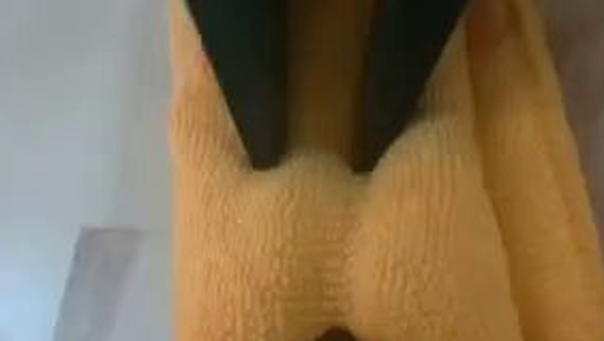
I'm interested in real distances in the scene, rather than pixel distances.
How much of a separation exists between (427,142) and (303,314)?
0.107 ft

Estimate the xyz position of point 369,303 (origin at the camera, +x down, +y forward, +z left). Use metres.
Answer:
(0.020, 0.101, -0.010)

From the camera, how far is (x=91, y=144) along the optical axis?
0.164m

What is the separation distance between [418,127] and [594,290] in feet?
0.124

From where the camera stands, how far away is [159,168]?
15.4cm

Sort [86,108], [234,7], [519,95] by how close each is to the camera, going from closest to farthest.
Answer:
[234,7] < [519,95] < [86,108]

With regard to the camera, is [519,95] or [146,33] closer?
[519,95]

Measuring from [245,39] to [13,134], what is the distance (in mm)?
97

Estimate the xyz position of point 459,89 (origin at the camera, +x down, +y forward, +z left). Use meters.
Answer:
(-0.013, 0.114, -0.026)

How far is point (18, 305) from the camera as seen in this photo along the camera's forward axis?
156 mm

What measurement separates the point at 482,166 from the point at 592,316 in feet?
0.099

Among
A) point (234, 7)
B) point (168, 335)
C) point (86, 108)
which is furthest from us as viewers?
point (86, 108)

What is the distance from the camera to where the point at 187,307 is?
112 millimetres

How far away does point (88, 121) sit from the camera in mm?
166

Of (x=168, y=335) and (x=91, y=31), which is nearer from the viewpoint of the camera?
(x=168, y=335)

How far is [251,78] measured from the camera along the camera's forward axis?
10.1cm

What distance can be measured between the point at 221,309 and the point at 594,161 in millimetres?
68

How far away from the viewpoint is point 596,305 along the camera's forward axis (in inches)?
3.97

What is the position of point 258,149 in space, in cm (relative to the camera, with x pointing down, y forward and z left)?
(-0.3, 11.1, 0.6)

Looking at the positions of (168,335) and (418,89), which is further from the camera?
(168,335)

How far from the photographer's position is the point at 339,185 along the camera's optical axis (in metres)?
0.111

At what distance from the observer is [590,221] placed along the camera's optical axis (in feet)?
0.352

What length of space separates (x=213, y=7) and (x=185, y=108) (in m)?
0.035
